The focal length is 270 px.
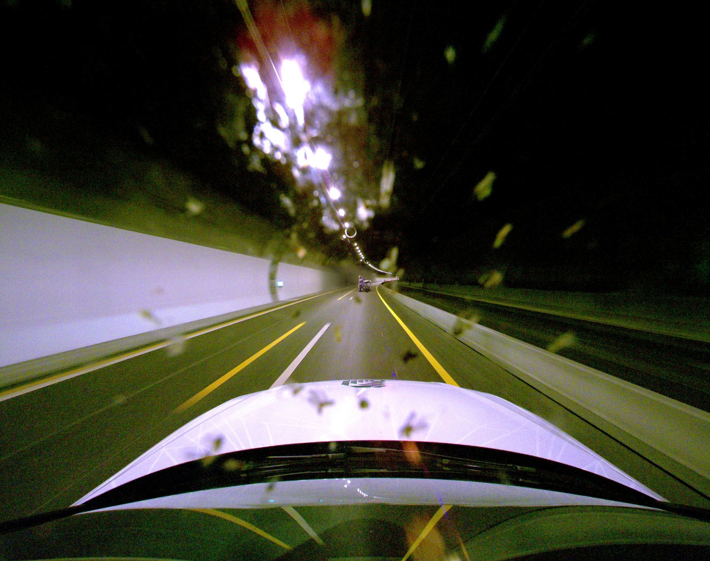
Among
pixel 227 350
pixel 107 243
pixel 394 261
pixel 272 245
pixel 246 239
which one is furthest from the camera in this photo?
pixel 394 261

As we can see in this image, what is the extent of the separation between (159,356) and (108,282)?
11.5ft

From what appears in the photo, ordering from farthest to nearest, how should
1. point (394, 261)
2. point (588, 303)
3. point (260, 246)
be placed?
point (394, 261), point (260, 246), point (588, 303)

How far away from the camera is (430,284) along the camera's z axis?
1664 inches

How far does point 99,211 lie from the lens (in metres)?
6.60

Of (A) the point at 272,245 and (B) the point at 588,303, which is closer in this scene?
(B) the point at 588,303

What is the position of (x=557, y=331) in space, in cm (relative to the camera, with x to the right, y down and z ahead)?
(548, 145, 739)

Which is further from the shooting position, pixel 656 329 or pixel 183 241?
pixel 183 241

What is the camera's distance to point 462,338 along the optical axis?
20.9 feet

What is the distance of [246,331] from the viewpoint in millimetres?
8013

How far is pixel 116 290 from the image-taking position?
293 inches

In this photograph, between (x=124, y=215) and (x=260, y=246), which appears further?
(x=260, y=246)

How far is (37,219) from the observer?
551 cm

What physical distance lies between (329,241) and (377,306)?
1754cm

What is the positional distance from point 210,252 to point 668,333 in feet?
51.4

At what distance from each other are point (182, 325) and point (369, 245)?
42694 millimetres

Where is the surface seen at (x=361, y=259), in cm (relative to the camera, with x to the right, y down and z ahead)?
(35, -506, 7125)

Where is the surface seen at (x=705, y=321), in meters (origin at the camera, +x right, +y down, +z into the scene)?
(9.74, 1.18, 7.49)

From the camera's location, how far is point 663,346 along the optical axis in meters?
5.73

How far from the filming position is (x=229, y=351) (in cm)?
575

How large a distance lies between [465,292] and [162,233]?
949 inches

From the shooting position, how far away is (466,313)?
1153 centimetres

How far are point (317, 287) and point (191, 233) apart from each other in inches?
1020
